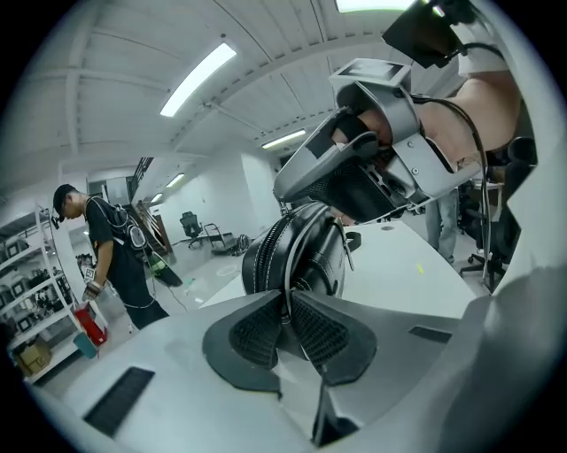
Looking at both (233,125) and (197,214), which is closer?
(233,125)

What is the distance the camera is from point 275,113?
7.928 feet

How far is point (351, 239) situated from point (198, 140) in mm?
3697

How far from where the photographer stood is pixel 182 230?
14.696 feet

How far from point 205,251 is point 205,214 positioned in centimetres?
132.7

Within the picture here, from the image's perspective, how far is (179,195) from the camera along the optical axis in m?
4.071

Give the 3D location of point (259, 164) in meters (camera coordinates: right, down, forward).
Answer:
(-0.829, -1.954, 3.699)

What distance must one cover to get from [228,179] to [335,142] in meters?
3.816

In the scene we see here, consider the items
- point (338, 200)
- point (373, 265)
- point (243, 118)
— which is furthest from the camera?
point (243, 118)

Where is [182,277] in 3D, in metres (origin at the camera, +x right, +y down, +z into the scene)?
(-2.125, 0.982, 2.240)

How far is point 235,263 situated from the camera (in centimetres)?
249.9

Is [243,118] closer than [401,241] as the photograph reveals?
No

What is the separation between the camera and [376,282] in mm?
267

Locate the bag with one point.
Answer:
[298,252]

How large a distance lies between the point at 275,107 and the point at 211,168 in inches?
94.32

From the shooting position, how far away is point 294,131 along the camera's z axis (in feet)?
9.340

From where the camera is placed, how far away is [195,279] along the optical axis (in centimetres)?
212.0

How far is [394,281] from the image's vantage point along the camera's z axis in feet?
0.813
